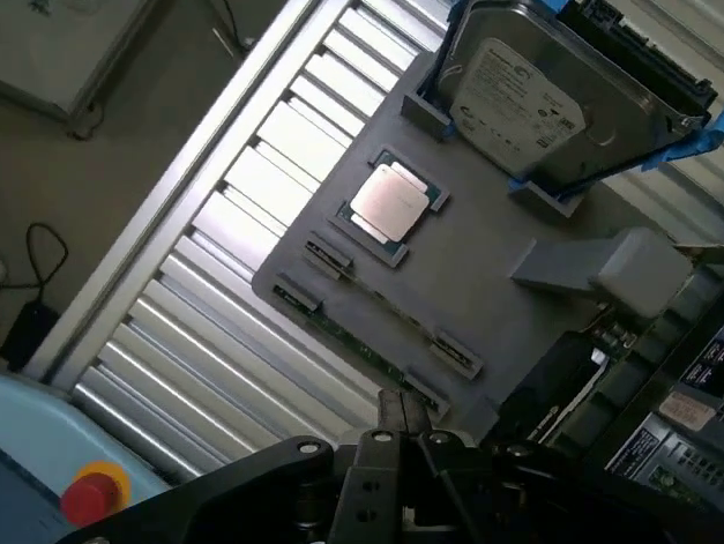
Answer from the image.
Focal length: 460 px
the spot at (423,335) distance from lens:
32.0 centimeters
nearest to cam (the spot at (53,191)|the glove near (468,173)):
Not visible
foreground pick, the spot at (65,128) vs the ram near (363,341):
The ram near (363,341)
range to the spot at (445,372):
32.0 centimeters
